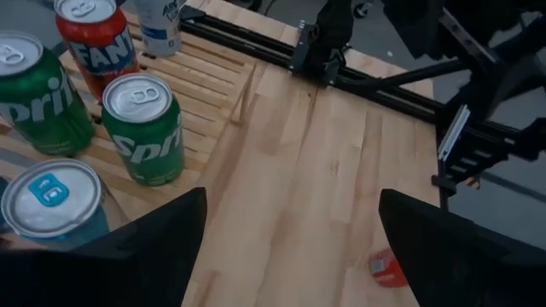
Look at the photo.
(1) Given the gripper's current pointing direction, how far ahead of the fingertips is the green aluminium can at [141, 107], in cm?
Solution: 13.1 centimeters
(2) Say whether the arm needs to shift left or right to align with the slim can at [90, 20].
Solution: left
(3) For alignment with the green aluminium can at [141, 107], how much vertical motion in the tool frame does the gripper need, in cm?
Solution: 1.5 centimeters up
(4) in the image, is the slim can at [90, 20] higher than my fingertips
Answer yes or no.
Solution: yes
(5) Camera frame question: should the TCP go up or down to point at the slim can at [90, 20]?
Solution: up
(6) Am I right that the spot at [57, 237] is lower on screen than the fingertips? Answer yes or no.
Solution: yes
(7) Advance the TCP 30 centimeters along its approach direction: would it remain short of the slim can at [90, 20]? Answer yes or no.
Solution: no
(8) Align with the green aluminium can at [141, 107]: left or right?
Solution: left
